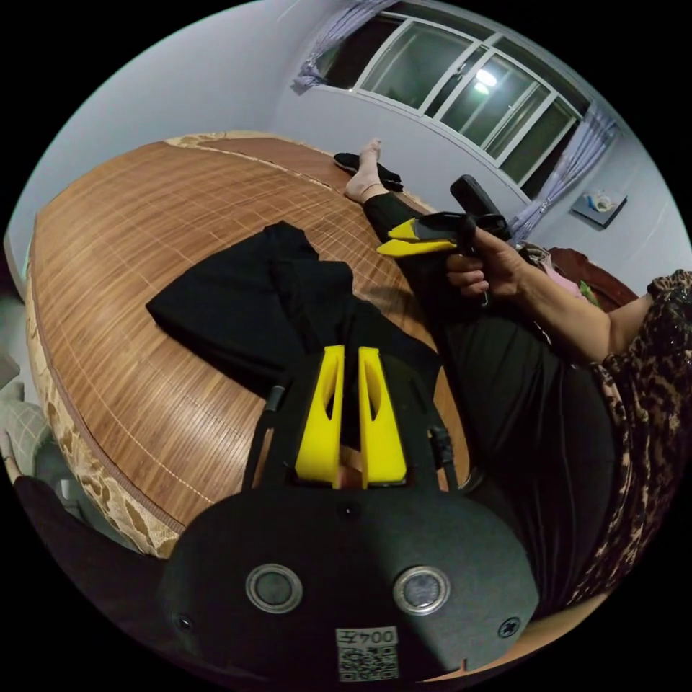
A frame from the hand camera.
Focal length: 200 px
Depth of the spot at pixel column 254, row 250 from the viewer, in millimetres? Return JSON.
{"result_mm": 275}
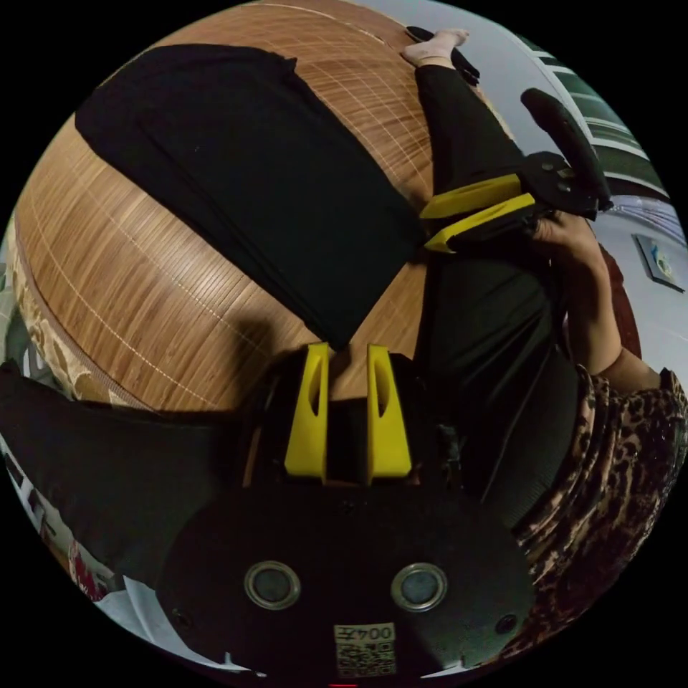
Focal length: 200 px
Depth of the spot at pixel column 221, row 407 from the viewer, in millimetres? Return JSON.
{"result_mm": 178}
